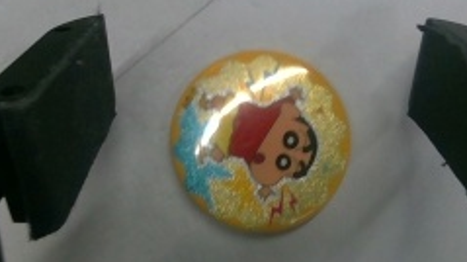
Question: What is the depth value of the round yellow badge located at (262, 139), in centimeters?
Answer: Approx. 10.2 cm

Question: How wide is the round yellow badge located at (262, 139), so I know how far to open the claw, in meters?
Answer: Approx. 0.043 m

